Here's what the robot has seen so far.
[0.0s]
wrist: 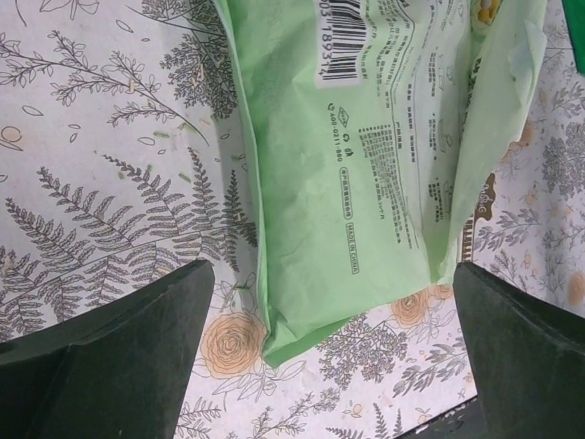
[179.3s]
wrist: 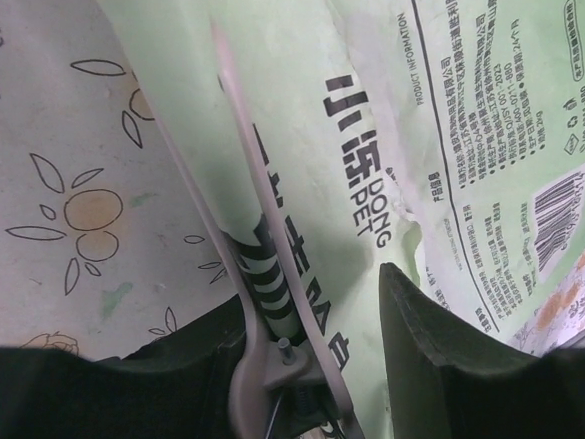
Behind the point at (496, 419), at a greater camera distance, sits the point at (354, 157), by 89 millimeters.
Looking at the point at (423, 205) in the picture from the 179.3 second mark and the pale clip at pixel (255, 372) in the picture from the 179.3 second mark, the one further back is the point at (423, 205) in the picture from the 179.3 second mark.
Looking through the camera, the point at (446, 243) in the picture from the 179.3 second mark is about 179 millimeters away.
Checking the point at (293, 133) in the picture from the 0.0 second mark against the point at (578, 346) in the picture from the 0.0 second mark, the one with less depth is the point at (578, 346) in the picture from the 0.0 second mark.
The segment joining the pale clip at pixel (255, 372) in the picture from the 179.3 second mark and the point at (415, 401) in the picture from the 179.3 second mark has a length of 34 millimeters.
